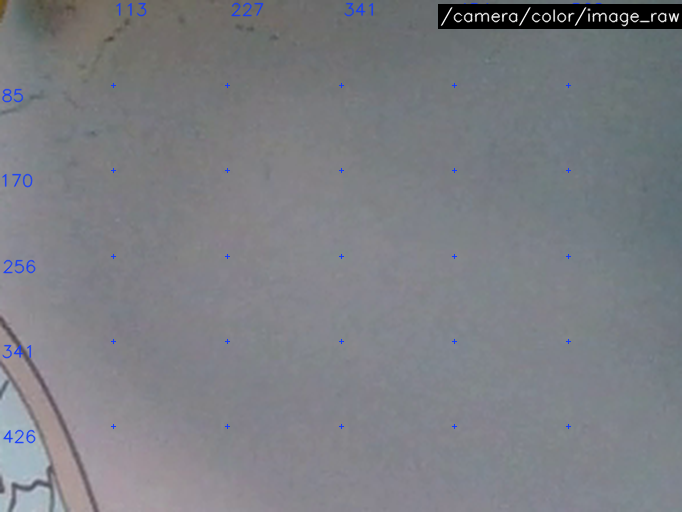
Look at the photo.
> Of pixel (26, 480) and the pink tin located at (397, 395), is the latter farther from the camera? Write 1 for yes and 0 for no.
0
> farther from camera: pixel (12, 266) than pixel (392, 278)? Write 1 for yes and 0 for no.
1
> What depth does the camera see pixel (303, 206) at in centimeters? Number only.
8.9
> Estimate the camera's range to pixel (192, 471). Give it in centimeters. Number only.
9.5
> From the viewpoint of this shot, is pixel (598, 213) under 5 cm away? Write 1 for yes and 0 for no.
0
